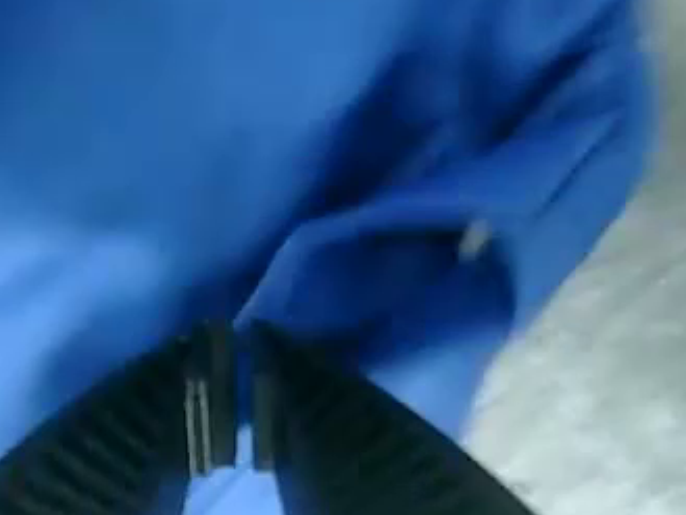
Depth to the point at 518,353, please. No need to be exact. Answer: 18 cm
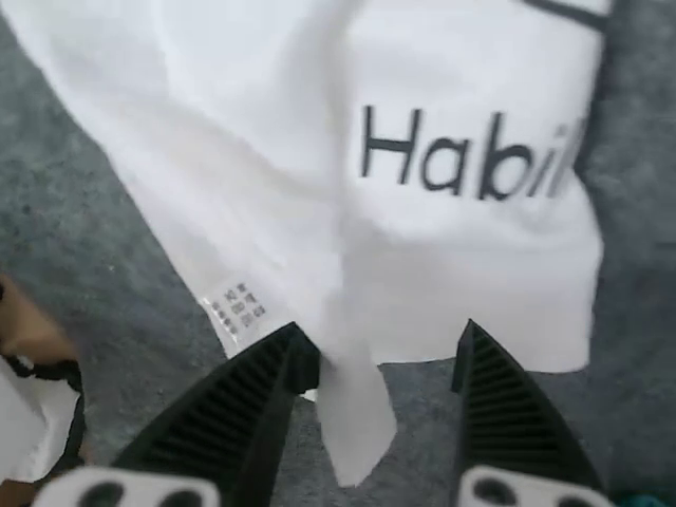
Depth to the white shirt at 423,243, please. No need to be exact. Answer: 14 cm
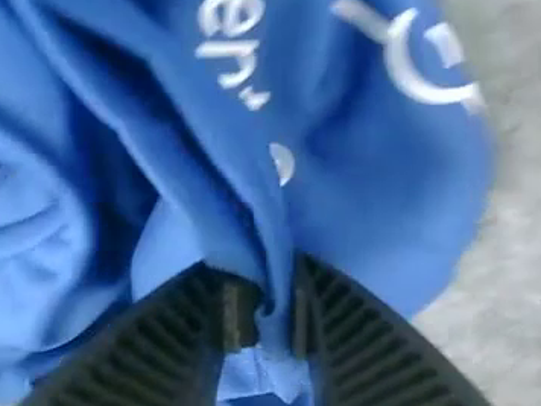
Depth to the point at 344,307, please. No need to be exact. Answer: 11 cm
